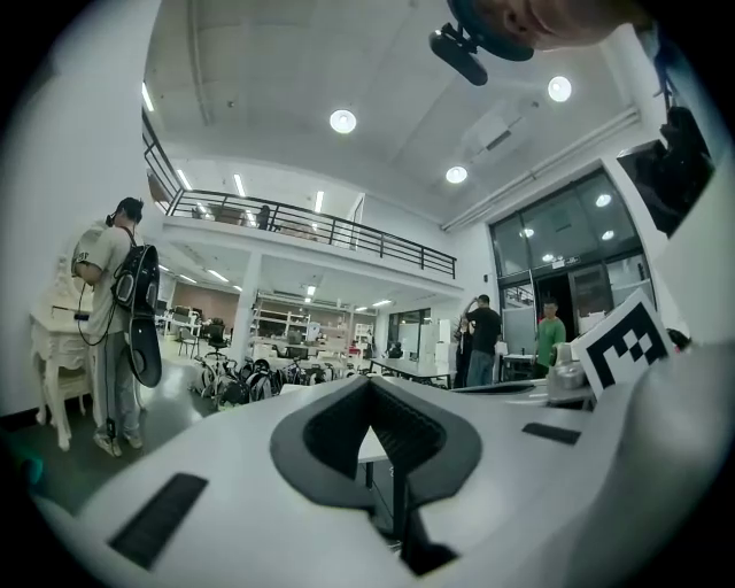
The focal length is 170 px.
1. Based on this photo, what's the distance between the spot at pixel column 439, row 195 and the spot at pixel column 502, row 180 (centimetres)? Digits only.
191.0
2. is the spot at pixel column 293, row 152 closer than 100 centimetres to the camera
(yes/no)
no
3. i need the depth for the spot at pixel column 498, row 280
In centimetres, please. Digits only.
379.7
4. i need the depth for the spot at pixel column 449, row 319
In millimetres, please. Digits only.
4643
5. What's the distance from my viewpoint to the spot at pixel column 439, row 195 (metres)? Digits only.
4.771
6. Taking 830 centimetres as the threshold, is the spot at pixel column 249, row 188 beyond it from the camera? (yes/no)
no
